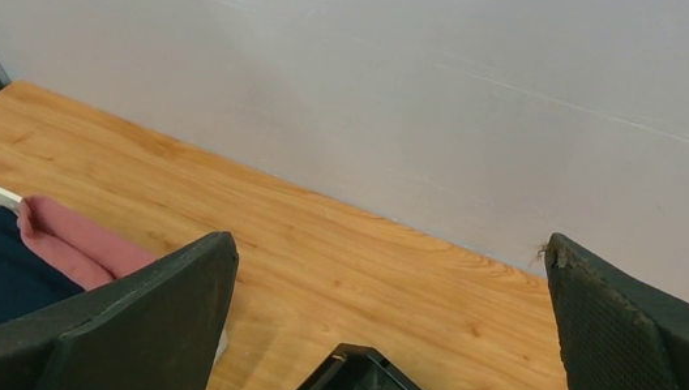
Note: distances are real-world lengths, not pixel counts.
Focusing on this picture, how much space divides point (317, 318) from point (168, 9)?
1.123ft

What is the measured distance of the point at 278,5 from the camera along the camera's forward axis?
1.628ft

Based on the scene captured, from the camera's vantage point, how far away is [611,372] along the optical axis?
9.4 centimetres

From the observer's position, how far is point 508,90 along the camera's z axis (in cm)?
44.1

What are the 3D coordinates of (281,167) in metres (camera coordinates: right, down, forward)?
(-0.073, -0.033, 0.681)

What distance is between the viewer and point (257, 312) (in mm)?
587

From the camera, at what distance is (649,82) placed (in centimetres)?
37.7

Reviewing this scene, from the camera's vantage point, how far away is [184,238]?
64.7 centimetres

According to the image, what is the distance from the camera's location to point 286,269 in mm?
617

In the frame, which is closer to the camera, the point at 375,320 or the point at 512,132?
the point at 512,132

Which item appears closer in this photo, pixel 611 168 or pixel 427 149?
pixel 611 168

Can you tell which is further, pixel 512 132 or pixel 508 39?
pixel 512 132

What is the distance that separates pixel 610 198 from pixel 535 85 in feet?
0.427

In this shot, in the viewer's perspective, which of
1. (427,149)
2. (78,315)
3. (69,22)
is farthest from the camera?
(69,22)

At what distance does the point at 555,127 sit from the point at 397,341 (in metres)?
0.260

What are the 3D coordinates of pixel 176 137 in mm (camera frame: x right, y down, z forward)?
(-212, -74, 743)

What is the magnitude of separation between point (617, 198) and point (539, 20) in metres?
0.183

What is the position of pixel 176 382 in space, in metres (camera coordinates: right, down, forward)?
(-0.034, 0.038, 0.120)

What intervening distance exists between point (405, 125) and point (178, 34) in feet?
0.838

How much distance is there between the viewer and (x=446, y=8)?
1.361ft

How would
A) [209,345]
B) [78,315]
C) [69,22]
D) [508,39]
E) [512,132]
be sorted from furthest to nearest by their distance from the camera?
[69,22]
[512,132]
[508,39]
[209,345]
[78,315]

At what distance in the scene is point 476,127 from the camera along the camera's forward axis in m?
0.487

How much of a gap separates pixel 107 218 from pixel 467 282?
1.350 feet
